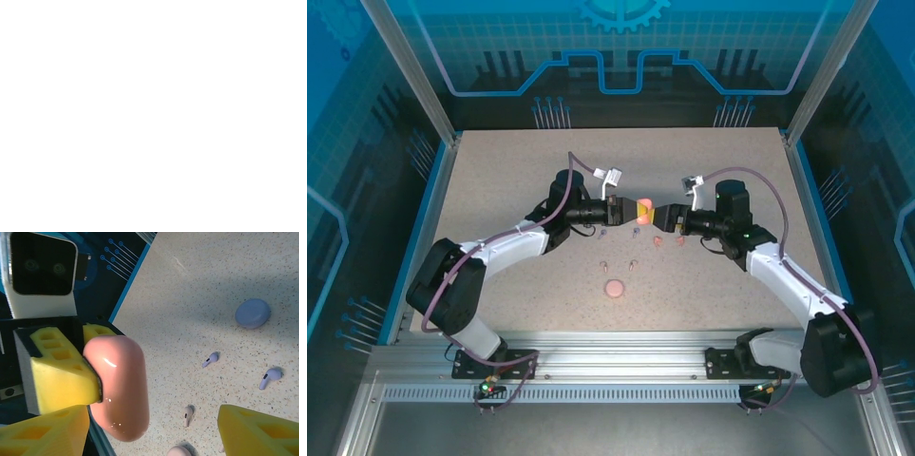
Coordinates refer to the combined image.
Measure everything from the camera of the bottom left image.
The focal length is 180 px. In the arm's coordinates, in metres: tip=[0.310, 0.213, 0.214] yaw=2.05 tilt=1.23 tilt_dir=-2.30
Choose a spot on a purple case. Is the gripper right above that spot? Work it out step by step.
Purple case: pixel (252, 312)
Where the gripper would land: (279, 446)
Offset right in the picture ~ 0.034 m (measured in the arm's xy plane; from this camera angle, the point appears left of the landing spot)
Offset up in the picture ~ 0.175 m
Picture right, in the arm's axes = (cos(yaw), sin(yaw)) = (cos(2.05), sin(2.05)) = (-0.461, 0.887)
Picture up, in the arm's axes = (-sin(yaw), cos(yaw)) = (-0.887, -0.461)
Move = offset right * picture right + offset up * picture up = 0.034 * (-0.461, 0.887) + 0.175 * (-0.887, -0.461) = (-0.171, -0.051) m
Goal = tip + move = (0.310, 0.213) + (-0.171, -0.051) = (0.139, 0.162) m
Distance to move = sqrt((-0.171)**2 + (-0.051)**2) = 0.178 m
Lined up (within 0.02 m)? 0.178 >= 0.02, so no
